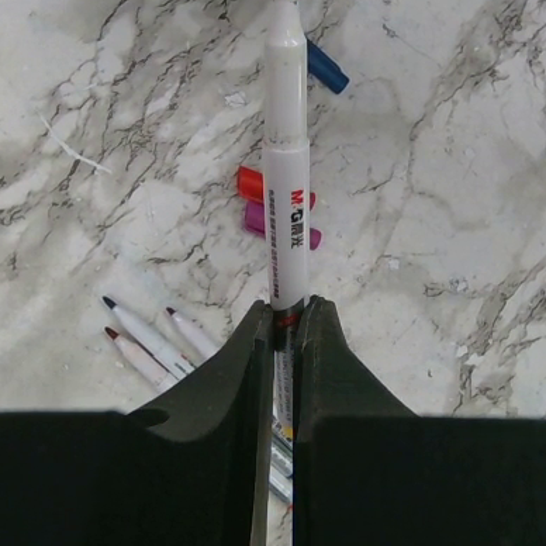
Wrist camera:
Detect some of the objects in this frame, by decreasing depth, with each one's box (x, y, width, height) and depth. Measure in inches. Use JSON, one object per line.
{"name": "blue pen cap", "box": [307, 38, 42, 56], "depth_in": 11.4}
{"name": "purple pen cap", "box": [243, 201, 79, 49], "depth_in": 10.8}
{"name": "red pen cap", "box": [236, 166, 81, 42], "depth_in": 10.7}

